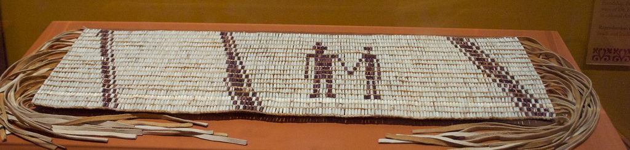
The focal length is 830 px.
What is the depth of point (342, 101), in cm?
105.8
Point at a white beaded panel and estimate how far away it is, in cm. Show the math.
Pixel: (298, 74)
Edges: (56, 71), (540, 82)
Apparent span = √((540 - 56)² + (82 - 71)²) = 484 px
Real span ≈ 65.0 cm
Distance from the camera = focal length × real span / apparent span = 830 × 65.0 / 484 = 111.5 cm
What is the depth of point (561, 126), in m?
1.015
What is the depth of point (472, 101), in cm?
105.9
